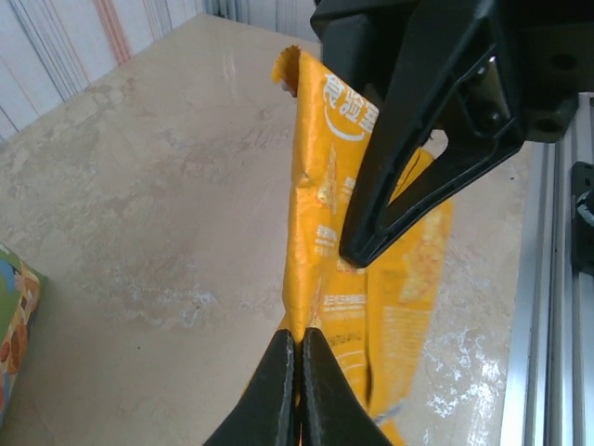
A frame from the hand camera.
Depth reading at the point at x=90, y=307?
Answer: 370 mm
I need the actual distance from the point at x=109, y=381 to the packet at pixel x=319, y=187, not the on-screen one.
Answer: 331 mm
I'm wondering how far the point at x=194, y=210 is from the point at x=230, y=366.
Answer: 199 mm
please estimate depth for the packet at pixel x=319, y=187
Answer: 93 mm
